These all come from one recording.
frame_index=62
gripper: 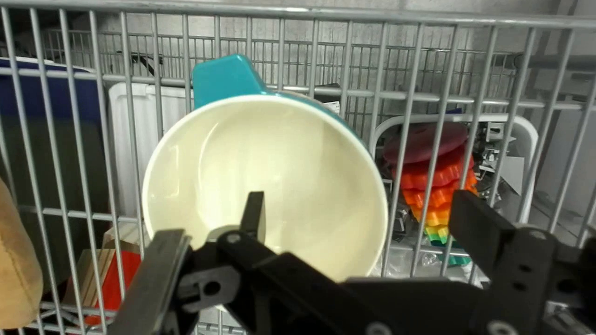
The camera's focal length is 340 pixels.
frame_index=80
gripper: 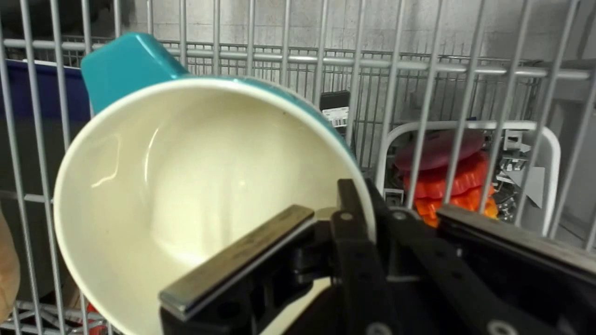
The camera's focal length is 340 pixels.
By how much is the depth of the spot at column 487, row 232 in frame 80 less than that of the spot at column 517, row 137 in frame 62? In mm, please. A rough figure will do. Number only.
511
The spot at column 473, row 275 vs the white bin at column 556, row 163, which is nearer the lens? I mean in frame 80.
spot at column 473, row 275
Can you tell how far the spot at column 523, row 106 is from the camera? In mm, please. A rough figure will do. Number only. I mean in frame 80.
698
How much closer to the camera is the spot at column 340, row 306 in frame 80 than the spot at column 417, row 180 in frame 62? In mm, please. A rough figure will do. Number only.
496
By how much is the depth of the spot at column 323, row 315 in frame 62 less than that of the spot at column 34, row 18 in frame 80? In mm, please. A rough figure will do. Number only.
677
